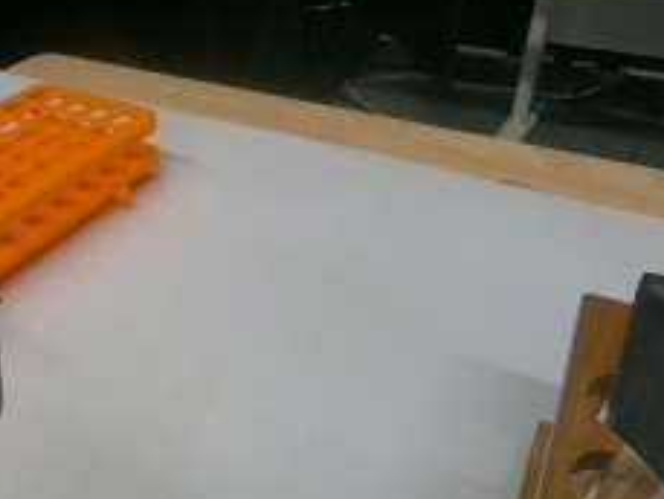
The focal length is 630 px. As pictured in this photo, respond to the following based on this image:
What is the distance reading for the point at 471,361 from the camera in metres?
0.313

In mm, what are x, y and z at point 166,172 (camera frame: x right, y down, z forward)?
(-120, -56, 447)

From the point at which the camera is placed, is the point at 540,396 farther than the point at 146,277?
No

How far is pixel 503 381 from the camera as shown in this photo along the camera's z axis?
0.994 ft

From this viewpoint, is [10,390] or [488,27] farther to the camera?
[488,27]

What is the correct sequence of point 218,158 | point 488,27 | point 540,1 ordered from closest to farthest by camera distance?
point 218,158 → point 540,1 → point 488,27

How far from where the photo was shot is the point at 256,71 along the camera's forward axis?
166.1cm

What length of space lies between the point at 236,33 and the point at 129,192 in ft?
4.283

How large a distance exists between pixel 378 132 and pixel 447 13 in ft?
4.193

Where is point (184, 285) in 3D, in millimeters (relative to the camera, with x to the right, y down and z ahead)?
(-84, 21, 351)

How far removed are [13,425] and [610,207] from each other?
0.392m

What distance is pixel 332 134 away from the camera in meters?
0.531

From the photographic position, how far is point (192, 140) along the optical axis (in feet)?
1.594

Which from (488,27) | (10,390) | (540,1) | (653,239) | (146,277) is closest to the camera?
(10,390)

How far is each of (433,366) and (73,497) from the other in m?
0.172

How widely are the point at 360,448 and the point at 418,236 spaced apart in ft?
0.510

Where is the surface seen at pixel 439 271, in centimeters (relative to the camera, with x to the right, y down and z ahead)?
(5.9, 1.2, 36.6)

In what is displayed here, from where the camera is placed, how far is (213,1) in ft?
5.113

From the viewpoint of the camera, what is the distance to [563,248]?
1.258 feet

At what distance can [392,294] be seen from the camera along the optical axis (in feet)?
1.145

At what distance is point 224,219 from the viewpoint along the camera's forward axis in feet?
1.320

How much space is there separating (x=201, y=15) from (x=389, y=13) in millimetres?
697

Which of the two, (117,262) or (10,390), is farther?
(117,262)
